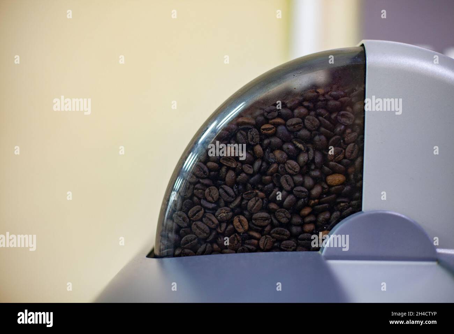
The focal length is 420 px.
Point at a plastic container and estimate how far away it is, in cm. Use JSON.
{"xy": [272, 163], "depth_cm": 25.0}
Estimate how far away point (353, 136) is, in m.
0.248
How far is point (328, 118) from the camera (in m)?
0.247
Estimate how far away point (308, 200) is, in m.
0.252
